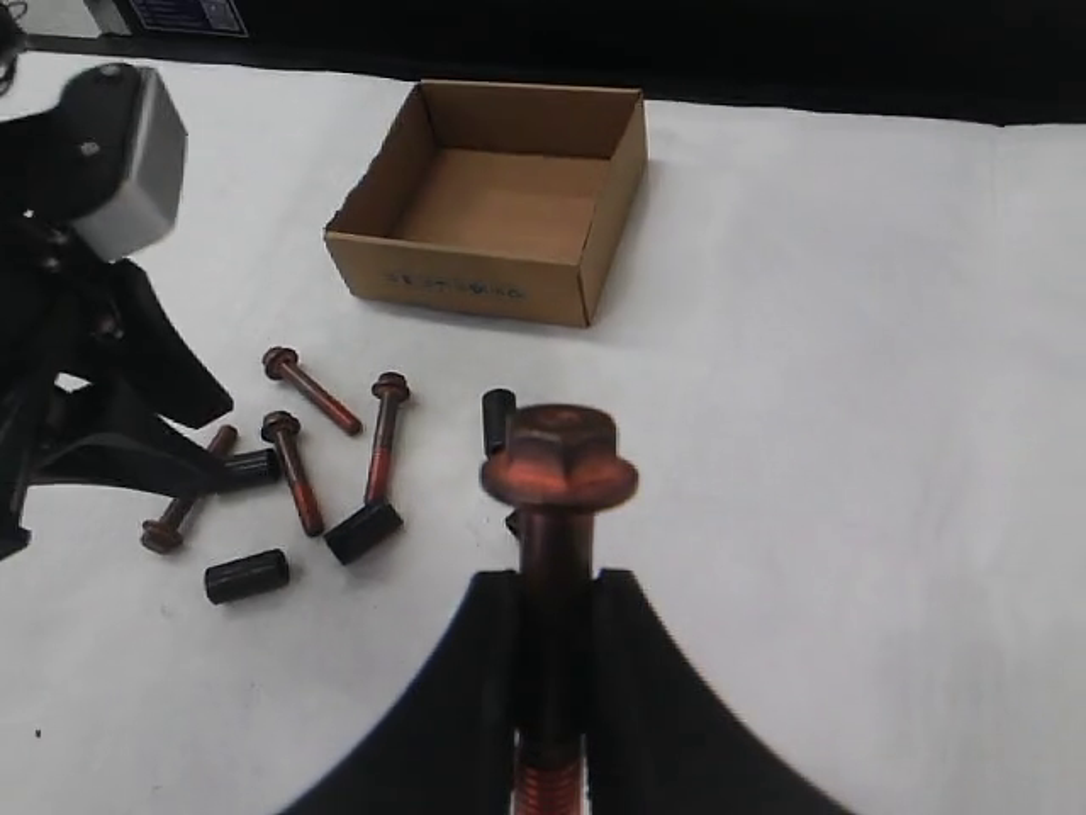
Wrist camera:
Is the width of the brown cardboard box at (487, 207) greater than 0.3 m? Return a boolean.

False

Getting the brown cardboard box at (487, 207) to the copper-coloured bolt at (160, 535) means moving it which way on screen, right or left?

Left.

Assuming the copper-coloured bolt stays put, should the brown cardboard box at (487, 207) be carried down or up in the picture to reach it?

Down.

